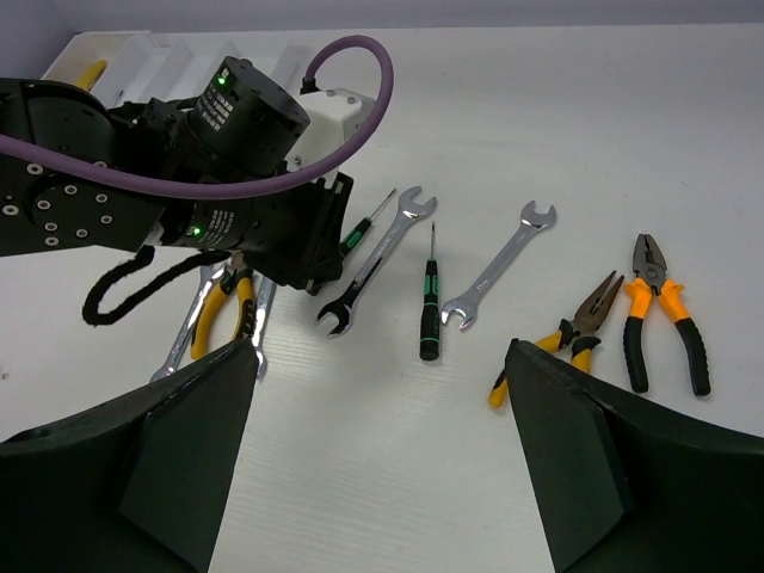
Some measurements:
Which way do we move the silver wrench at (534, 221) to line it up with the gripper, right or left in the photo? Answer in JSON. -> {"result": "left"}
On which side of the screwdriver at (431, 321) does the gripper appear in the picture, right or left? Answer in JSON. -> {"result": "left"}
